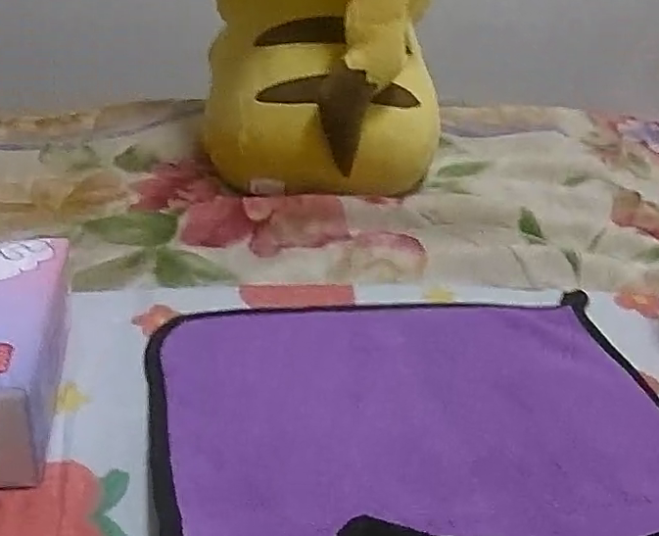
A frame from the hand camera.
Which of the spot at column 424, row 103 and the spot at column 455, row 71 is the camera farther from?

the spot at column 455, row 71

Please compute the straight-line distance between the spot at column 159, row 123 and the spot at column 0, row 489.

around 630 mm

Estimate the true distance between the spot at column 375, row 456 and the spot at column 424, row 103.

around 467 mm

Would you say the spot at column 375, row 456 lies more than 700 mm from where the camera is? (yes/no)

no

Can you tell me which is farther away, the spot at column 446, row 519 or the spot at column 364, row 287?

the spot at column 364, row 287

